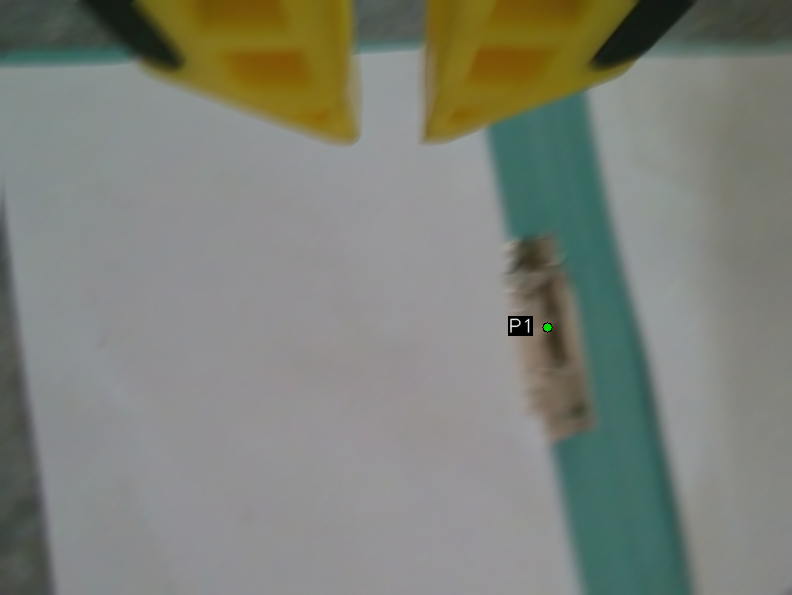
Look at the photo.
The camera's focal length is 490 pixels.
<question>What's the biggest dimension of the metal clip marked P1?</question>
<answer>Approximately 99 mm.</answer>
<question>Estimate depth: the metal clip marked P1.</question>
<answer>I'd estimate 240 mm.</answer>
